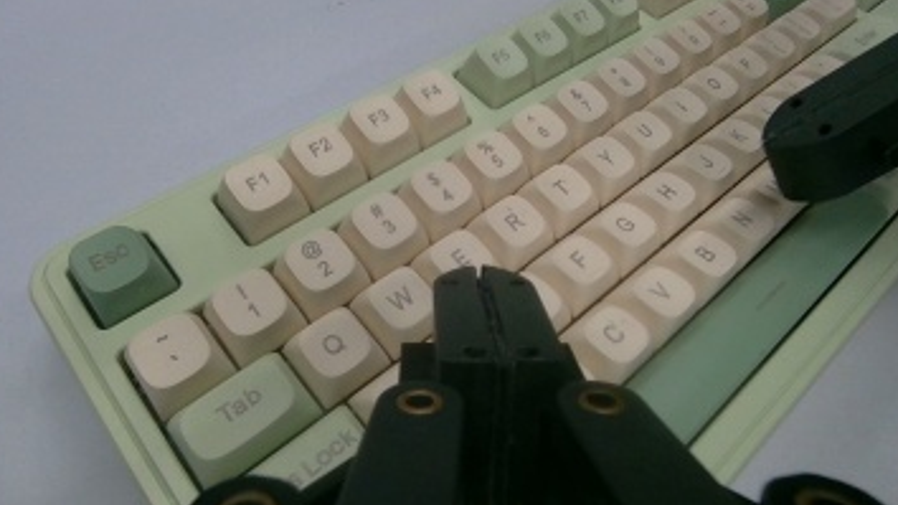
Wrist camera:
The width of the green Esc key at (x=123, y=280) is 18mm.
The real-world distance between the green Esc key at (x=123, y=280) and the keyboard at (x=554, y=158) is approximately 116mm.
